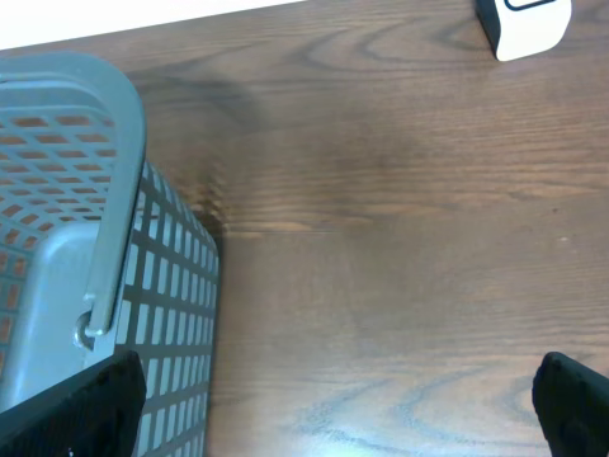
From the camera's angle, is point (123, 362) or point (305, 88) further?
point (305, 88)

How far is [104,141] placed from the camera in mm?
334

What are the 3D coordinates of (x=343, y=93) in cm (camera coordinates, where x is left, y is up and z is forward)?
(-5.3, 18.2, 55.2)

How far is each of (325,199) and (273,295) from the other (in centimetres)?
13.2

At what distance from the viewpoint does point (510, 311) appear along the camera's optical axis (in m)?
0.442

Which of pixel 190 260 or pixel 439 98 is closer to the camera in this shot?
pixel 190 260

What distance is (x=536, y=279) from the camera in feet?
1.464

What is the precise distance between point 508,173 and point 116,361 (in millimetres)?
496

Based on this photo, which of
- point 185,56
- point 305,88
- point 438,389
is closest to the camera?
point 438,389

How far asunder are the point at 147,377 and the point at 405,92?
1.468 ft

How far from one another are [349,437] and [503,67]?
19.42 inches

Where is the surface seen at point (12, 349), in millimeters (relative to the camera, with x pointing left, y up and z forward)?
(328, -136, 486)

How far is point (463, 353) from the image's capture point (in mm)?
439

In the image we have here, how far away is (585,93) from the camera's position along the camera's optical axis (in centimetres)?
49.6

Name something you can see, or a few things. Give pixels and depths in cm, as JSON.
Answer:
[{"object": "basket", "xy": [42, 255], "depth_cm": 51.6}]

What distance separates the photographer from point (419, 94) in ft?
1.751

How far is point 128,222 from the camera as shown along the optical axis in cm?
23.0

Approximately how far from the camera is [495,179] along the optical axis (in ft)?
1.592
